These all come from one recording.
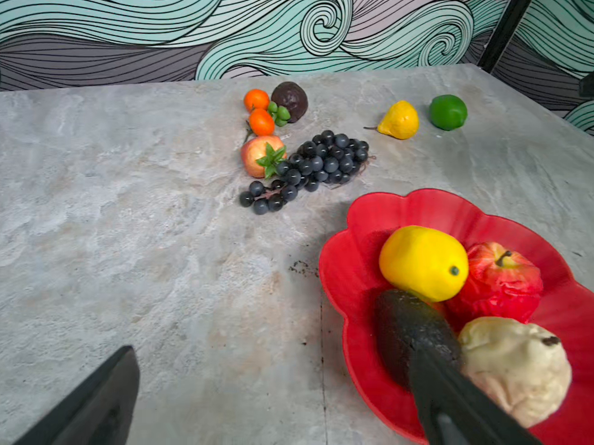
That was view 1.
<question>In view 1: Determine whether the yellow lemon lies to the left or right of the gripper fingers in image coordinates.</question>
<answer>Right.</answer>
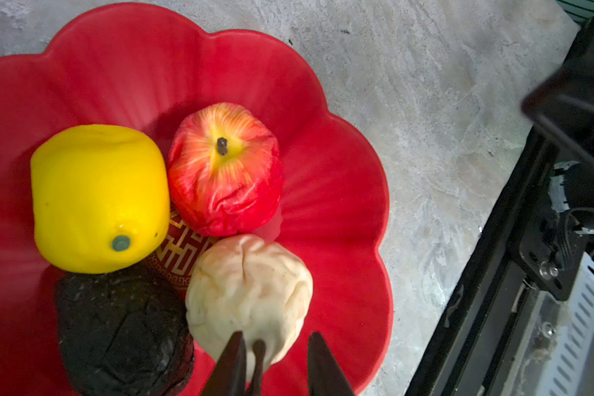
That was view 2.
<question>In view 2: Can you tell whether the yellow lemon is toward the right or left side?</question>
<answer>Left.</answer>
